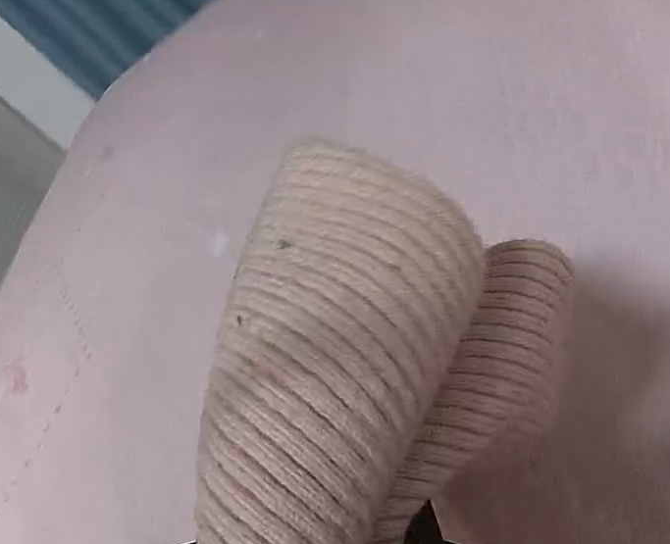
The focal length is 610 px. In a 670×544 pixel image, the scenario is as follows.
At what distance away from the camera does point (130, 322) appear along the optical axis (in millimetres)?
596

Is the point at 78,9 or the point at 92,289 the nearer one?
the point at 92,289

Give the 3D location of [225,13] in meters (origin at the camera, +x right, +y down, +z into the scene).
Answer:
(-0.238, -0.583, 1.248)

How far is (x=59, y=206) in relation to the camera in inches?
44.38

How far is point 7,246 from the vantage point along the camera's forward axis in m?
2.03

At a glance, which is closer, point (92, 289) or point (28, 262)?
point (92, 289)

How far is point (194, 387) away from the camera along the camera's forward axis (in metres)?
0.46

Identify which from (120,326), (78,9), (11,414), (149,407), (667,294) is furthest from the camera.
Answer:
(78,9)

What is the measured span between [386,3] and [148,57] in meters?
1.00

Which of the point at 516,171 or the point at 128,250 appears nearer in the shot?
the point at 516,171

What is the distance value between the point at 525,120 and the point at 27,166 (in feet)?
7.77

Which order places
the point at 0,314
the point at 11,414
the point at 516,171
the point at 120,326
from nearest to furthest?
the point at 516,171 < the point at 120,326 < the point at 11,414 < the point at 0,314

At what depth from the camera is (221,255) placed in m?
0.56

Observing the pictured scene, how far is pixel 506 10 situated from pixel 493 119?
0.564ft

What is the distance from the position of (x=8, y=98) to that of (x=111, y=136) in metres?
1.56

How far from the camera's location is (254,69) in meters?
0.84

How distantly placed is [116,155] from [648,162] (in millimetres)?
951

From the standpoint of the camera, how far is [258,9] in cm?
108.2

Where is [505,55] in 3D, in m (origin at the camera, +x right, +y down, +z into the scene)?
(0.144, -0.187, 0.479)

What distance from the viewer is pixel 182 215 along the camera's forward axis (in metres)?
0.67

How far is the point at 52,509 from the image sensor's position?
48.3cm

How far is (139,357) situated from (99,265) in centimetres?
26.8

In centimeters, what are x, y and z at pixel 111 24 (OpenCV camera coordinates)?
(-82.8, -95.9, 204.3)
